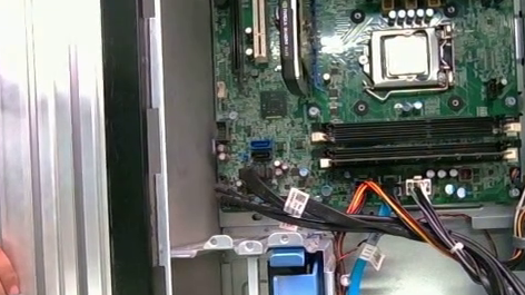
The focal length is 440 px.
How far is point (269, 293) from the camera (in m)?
0.22
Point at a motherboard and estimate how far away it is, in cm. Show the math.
Position in the image: (364, 57)
Edges: (215, 72), (515, 72)
Size in pixels = 515 − 215 = 300 px
True size ≈ 24.3 cm
Depth = focal length × true size ÷ size in pixels = 440 × 24.3 ÷ 300 = 35.6 cm
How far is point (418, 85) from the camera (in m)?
0.35
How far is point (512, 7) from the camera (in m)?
0.35
